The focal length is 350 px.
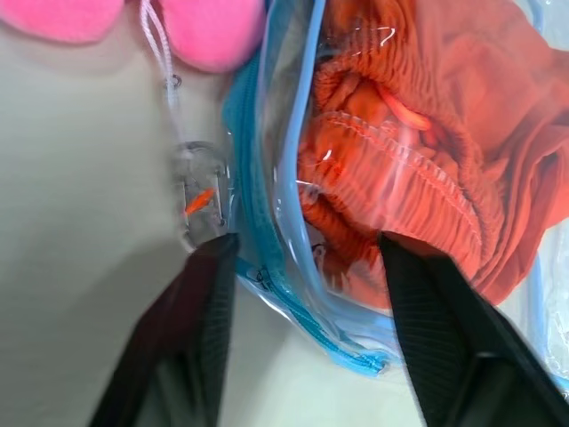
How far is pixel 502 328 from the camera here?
0.217ft

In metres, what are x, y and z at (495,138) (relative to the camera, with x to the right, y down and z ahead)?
(0.086, -0.030, 0.140)

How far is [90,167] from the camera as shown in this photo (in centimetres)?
10.1

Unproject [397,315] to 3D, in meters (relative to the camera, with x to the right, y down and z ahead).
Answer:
(0.029, 0.026, 0.087)

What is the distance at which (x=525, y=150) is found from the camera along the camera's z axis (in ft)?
0.47

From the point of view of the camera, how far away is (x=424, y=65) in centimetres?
11.2

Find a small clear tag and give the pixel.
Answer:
[197, 190]

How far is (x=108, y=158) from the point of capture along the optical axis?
103mm

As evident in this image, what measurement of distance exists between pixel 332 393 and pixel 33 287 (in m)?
0.10

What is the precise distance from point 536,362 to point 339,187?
0.195 feet

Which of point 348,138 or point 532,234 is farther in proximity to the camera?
point 532,234

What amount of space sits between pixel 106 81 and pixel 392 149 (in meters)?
0.09

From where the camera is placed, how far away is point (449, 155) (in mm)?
120

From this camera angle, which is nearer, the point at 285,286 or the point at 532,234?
the point at 285,286

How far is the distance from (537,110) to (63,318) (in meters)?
0.19

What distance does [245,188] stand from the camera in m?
0.11

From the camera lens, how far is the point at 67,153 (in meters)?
0.10
